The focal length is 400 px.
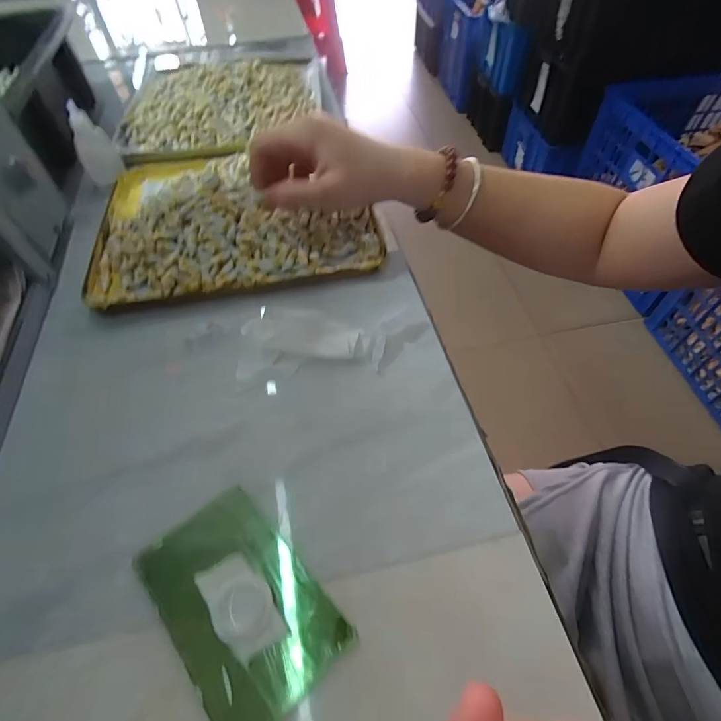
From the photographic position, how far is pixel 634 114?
4.064ft

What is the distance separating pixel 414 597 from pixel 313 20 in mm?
2735

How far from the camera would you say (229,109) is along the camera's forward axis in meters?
0.479

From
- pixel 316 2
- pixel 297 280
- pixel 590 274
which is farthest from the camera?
pixel 316 2

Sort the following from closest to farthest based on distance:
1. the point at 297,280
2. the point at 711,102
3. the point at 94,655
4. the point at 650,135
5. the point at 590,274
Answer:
1. the point at 94,655
2. the point at 297,280
3. the point at 590,274
4. the point at 650,135
5. the point at 711,102

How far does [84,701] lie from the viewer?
182mm

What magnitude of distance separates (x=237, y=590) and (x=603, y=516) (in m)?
0.327

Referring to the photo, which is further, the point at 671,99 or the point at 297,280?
the point at 671,99

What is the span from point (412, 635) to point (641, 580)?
0.728 feet

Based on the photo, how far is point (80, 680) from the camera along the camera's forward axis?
7.33 inches

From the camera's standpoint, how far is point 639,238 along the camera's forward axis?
0.316m

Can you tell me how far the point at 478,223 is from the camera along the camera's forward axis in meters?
0.348

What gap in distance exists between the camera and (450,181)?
0.308 metres

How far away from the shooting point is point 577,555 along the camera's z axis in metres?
0.346

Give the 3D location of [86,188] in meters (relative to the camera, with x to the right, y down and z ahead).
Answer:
(-0.295, -0.186, 0.434)

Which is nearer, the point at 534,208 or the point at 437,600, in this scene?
the point at 437,600

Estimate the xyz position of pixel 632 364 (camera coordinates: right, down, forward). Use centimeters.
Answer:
(83.0, 1.1, 122.7)

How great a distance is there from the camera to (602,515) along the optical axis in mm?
364

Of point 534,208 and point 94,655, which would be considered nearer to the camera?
point 94,655

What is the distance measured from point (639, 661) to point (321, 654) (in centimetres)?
25.5

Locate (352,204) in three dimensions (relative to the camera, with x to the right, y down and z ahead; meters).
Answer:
(-0.006, -0.121, 0.313)

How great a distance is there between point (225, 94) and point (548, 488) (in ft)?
1.900

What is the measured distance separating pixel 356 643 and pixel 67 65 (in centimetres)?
68.5
